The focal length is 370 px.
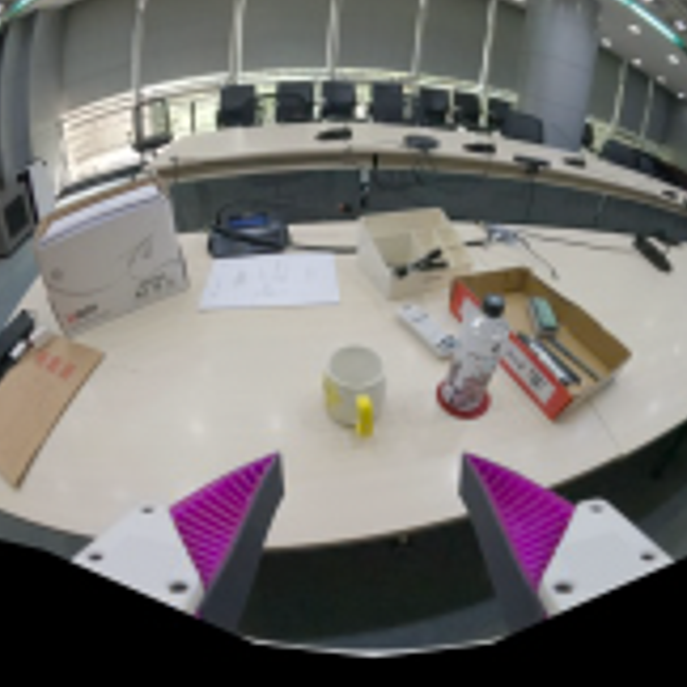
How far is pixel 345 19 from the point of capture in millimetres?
3686

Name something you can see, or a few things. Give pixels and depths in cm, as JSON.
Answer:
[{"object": "open cardboard box", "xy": [566, 337], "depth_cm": 68.8}, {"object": "desk", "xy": [197, 392], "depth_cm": 56.4}, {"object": "yellow cup", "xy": [354, 388], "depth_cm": 47.5}]

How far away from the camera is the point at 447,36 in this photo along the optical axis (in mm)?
4131

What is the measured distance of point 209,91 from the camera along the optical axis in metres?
3.889

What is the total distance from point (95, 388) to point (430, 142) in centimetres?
211.5

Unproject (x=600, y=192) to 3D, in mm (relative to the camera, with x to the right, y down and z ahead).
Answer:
(1944, -1133, 2150)

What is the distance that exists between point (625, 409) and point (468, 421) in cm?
33.5

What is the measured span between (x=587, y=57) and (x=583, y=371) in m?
4.762

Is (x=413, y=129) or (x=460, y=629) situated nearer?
(x=460, y=629)

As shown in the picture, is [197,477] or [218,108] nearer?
[197,477]

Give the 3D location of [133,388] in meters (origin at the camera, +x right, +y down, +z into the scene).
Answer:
(-0.362, 0.081, 0.560)

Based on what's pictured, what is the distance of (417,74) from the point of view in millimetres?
4550

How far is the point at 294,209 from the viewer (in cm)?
219.7

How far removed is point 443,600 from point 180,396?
1145mm

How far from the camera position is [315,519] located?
0.422m

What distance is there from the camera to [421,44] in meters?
4.190

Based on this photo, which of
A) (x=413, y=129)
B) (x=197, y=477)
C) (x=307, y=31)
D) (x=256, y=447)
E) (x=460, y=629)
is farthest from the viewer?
(x=307, y=31)

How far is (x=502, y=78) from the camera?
479.3 centimetres
